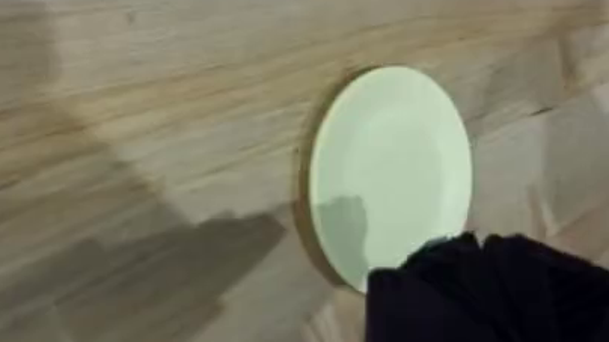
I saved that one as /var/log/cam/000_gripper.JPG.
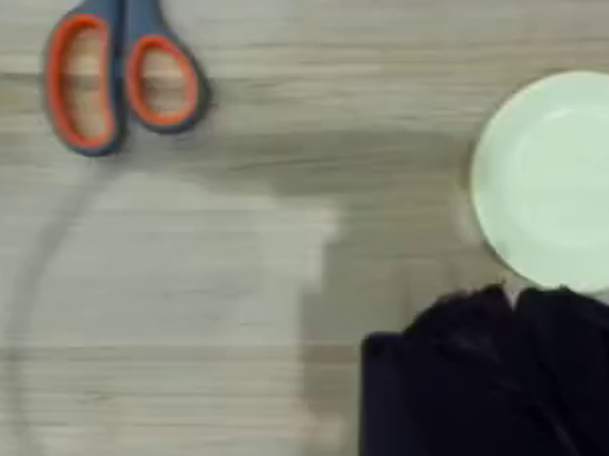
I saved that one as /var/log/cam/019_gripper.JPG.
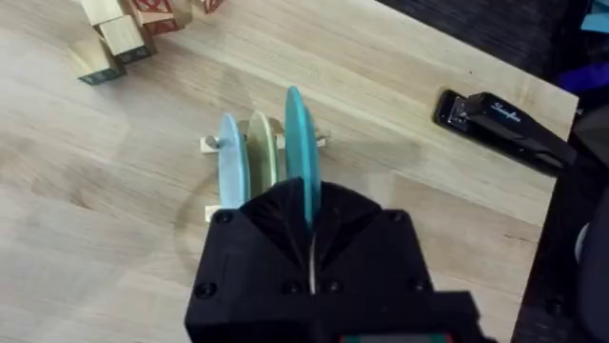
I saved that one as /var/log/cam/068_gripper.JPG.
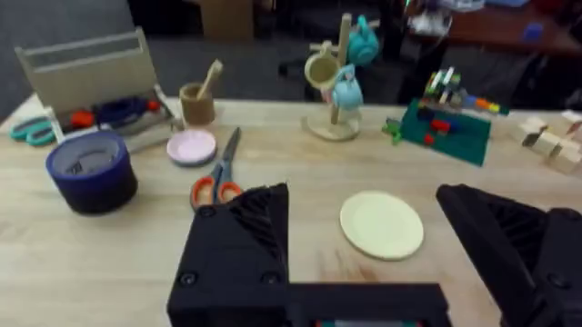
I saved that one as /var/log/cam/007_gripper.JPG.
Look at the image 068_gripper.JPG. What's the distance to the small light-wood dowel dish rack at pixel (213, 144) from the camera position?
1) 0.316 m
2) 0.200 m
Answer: 1
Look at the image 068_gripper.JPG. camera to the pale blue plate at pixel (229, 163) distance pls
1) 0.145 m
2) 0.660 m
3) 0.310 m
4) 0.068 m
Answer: 3
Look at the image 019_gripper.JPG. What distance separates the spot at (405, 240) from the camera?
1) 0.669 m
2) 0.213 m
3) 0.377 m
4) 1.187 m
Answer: 3
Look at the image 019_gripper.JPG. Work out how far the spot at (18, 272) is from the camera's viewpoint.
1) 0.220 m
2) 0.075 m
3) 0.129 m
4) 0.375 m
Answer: 4
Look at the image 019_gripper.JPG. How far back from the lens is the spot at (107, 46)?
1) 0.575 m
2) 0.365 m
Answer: 2
